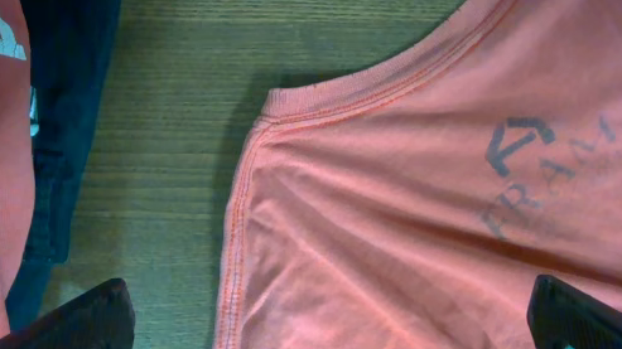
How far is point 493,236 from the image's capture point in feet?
0.751

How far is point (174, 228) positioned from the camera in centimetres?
22.0

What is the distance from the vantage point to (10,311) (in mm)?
203

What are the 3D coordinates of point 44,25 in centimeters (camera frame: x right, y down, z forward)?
(-11.2, -6.3, 17.5)

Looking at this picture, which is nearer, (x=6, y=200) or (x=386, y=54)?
(x=6, y=200)

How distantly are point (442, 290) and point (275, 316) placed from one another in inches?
3.67

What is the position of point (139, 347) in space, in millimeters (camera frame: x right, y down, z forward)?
(-90, 90, 223)

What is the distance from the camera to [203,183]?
0.721ft

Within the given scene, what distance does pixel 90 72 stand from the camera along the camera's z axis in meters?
0.188

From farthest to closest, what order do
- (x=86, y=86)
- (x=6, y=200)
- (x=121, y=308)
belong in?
(x=86, y=86), (x=6, y=200), (x=121, y=308)

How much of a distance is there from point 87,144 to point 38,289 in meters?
0.076

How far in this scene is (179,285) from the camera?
22.2 cm

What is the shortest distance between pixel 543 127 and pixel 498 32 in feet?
0.199

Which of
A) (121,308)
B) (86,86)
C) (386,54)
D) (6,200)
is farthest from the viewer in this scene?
(386,54)

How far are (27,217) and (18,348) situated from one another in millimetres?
131

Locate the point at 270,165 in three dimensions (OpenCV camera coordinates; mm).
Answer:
(-21, -5, 217)

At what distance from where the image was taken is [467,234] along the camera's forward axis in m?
0.228

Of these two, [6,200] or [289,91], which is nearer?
[6,200]

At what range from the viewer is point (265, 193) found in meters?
0.219

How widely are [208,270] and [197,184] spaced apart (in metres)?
0.046

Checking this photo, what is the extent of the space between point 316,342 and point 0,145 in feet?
0.561

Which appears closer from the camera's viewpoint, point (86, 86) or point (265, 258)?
point (86, 86)

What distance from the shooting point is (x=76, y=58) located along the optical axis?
7.21 inches
